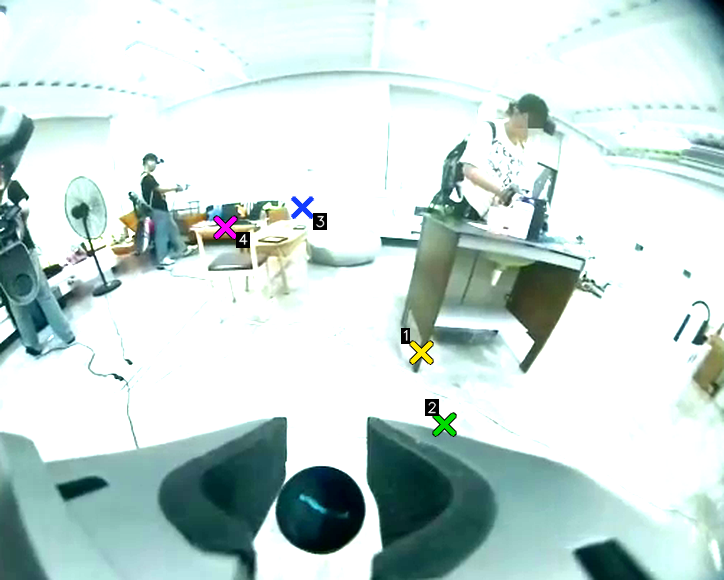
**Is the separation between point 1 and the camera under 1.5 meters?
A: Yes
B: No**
A: Yes

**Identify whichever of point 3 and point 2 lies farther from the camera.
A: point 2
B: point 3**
B: point 3

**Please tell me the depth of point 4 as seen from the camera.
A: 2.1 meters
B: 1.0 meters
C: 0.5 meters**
B: 1.0 meters

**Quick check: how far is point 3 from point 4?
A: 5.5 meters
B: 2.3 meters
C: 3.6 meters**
B: 2.3 meters

